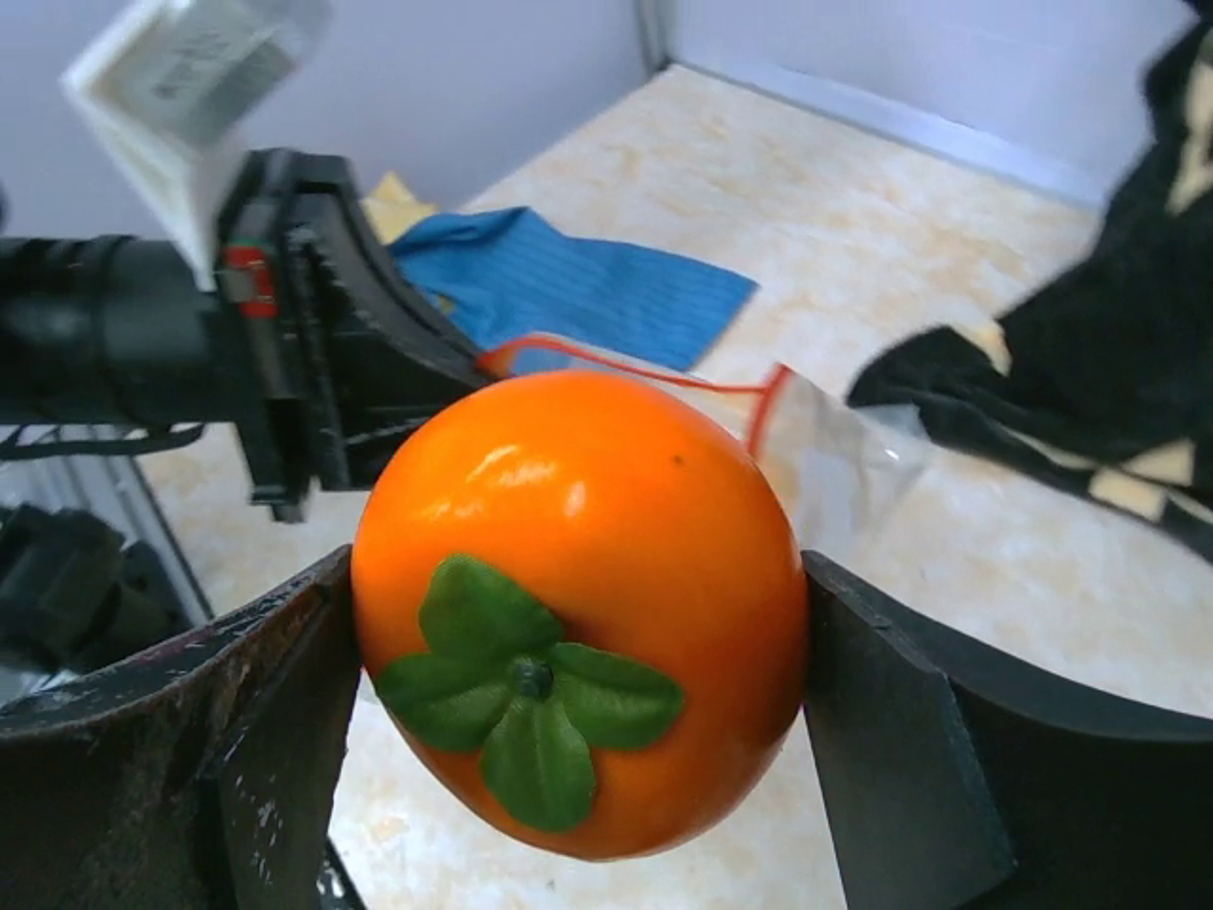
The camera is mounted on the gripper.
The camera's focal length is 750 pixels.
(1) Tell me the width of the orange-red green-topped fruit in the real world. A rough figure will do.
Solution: around 7 cm
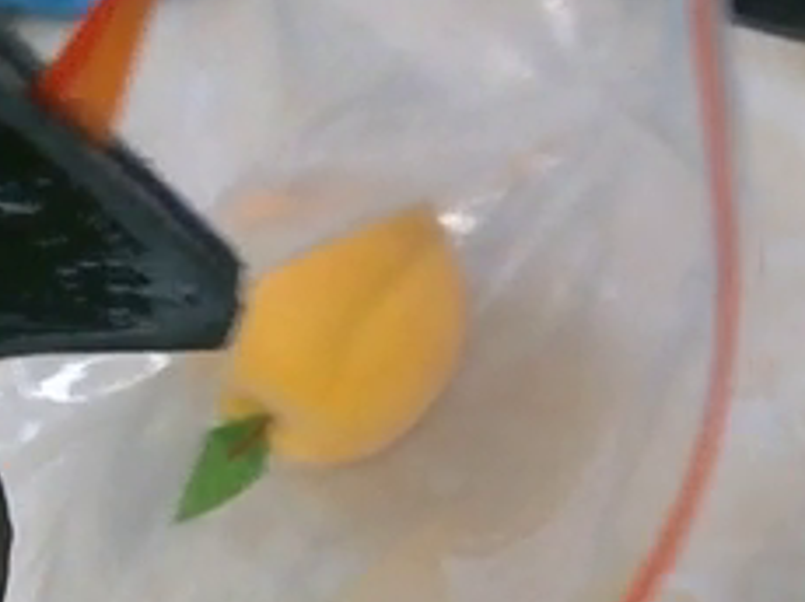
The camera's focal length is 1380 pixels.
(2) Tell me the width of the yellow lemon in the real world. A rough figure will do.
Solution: around 7 cm
